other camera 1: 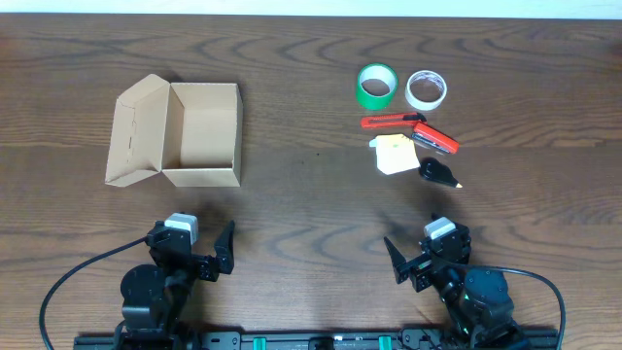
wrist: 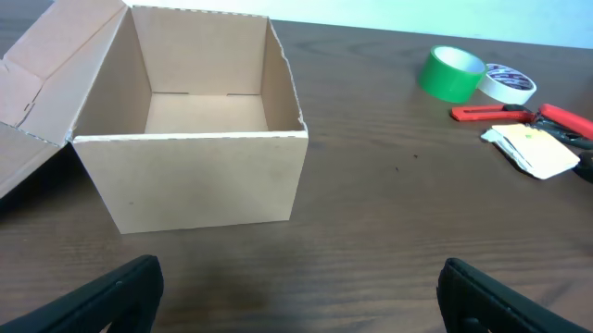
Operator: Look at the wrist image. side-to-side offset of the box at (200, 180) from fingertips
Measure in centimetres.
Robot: 6.6 left
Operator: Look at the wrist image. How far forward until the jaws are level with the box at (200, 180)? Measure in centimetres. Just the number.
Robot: 10.8
